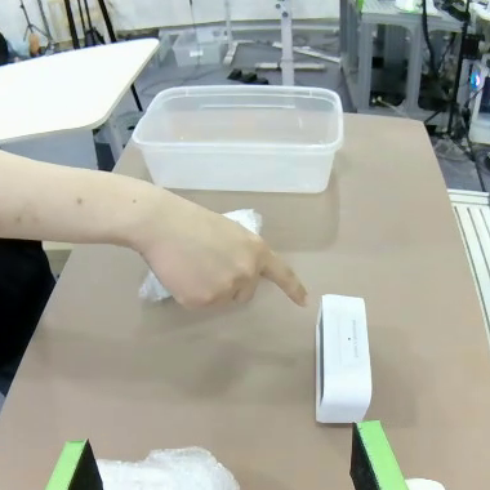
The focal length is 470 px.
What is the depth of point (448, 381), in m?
0.503
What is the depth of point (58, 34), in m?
3.732
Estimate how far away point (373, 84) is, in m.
2.425
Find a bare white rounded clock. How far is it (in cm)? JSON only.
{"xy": [343, 357], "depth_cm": 45.6}
